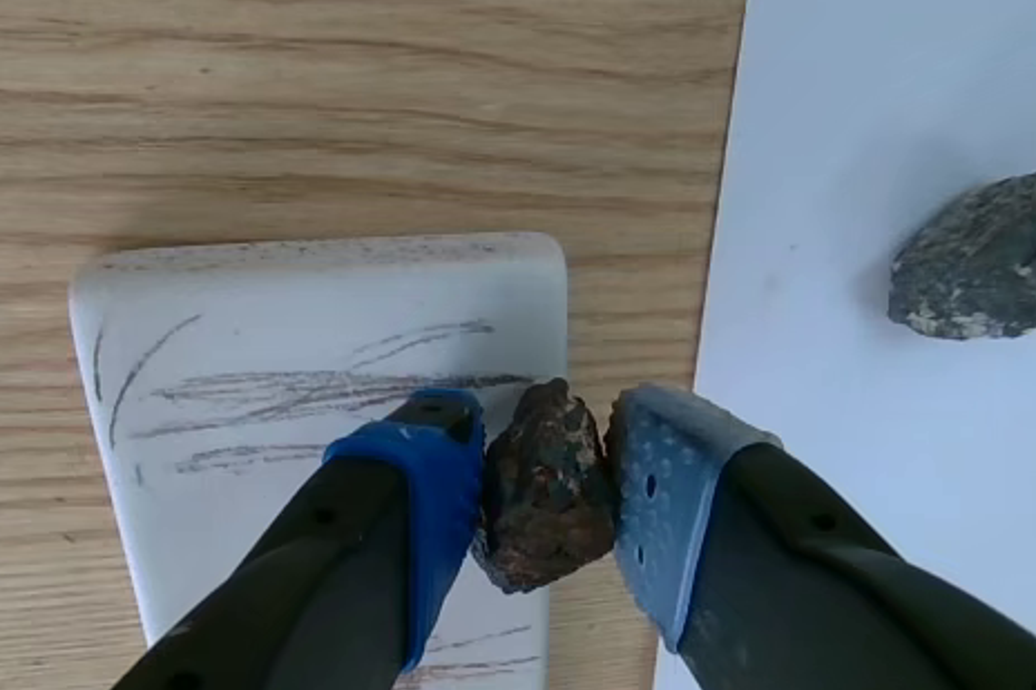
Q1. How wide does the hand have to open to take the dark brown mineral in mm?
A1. 19

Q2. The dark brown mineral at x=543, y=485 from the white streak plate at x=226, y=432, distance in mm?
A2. 45

